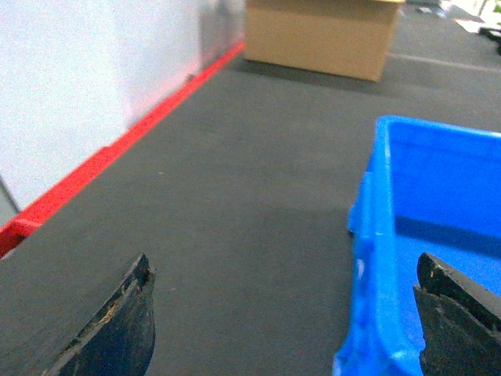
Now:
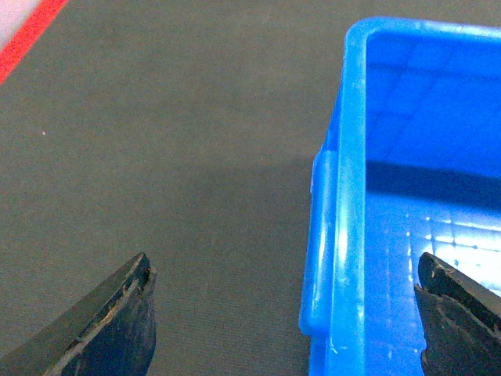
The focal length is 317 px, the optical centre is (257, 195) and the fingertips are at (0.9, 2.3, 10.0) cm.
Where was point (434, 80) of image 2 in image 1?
[430, 154]
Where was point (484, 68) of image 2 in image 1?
[460, 148]
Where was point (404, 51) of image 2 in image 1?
[410, 133]
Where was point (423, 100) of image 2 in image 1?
[424, 167]
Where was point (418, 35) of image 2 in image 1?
[417, 125]
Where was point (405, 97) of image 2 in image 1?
[412, 164]
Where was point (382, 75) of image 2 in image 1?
[398, 148]
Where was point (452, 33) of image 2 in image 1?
[437, 126]
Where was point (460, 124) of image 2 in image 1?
[450, 187]
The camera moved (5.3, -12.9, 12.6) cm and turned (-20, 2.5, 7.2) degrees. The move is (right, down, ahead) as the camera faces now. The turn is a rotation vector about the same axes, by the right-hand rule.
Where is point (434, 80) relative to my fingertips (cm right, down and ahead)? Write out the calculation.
In image 1: (430, 154)
Lens distortion: small
With the camera's turn undone = (430, 154) rotated by (20, -2.5, -7.2) degrees = (419, 10)
Parallax in y = 10 - 80 = -70 px
Pixels from centre = 10 - 195 = -185 px
Depth = (focal length * move down - pixels from centre * move ahead) / parallax = (317 * (-12.9) - (-185) * 12.6) / (-70) = (-4089.3 - (-2331)) / (-70) = -1758.3 / (-70) = 25.1 cm
Right of the camera = (x - centre x) * depth / focal length = (434 - 257) * 25.1 / 317 = 14.0 cm
Down from the camera = (y - centre y) * depth / focal length = (80 - 195) * 25.1 / 317 = -9.1 cm
Offset = (right, down, depth) - fingertips = (14.0, -9.1, 25.1) - (0.9, 2.3, 10.0) = (13.1, -11.4, 15.1) cm
Between the fingers? no
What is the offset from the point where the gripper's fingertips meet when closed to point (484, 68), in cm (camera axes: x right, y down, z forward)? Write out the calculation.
In image 1: (460, 148)
Lens distortion: small
With the camera's turn undone = (460, 148) rotated by (20, -2.5, -7.2) degrees = (452, -2)
Parallax in y = -2 - 68 = -70 px
Pixels from centre = -2 - 195 = -197 px
Depth = (focal length * move down - pixels from centre * move ahead) / parallax = (317 * (-12.9) - (-197) * 12.6) / (-70) = (-4089.3 - (-2482.2)) / (-70) = -1607.1 / (-70) = 23.0 cm
Right of the camera ~ 16.6 cm
Down from the camera ~ -9.3 cm
Offset = (right, down, depth) - fingertips = (16.6, -9.3, 23.0) - (0.9, 2.3, 10.0) = (15.7, -11.6, 13.0) cm
Between the fingers? no
